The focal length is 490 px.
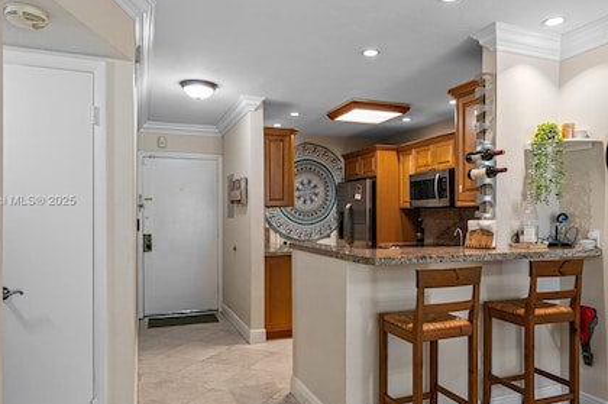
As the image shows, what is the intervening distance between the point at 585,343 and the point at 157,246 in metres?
4.83

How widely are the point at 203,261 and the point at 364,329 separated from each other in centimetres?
403

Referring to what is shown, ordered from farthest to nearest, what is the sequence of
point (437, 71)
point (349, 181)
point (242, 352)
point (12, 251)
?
point (349, 181)
point (242, 352)
point (437, 71)
point (12, 251)

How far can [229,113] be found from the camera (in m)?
5.44

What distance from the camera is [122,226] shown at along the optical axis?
2.67m

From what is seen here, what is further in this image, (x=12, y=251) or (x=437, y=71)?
(x=437, y=71)

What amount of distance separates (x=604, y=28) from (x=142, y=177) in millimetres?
5037

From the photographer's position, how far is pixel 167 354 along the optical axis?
4549mm

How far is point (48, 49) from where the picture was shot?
8.27 feet

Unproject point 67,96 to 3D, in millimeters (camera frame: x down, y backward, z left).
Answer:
(-525, -2560, 1163)

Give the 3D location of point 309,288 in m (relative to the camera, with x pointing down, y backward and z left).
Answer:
(0.56, -3.14, -0.04)

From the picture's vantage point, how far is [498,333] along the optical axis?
2.88 meters

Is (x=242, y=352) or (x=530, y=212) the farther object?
(x=242, y=352)

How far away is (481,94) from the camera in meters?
3.07

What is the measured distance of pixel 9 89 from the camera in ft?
8.15

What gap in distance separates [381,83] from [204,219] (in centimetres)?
309

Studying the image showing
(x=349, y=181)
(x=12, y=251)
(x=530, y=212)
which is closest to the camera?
(x=12, y=251)

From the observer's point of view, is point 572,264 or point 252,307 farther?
point 252,307

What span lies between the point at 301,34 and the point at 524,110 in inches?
59.4

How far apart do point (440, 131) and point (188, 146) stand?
3141 mm

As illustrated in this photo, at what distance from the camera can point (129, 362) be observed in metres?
2.70

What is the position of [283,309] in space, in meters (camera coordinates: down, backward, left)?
(1.08, -4.99, 0.20)

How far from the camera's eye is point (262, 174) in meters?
4.85
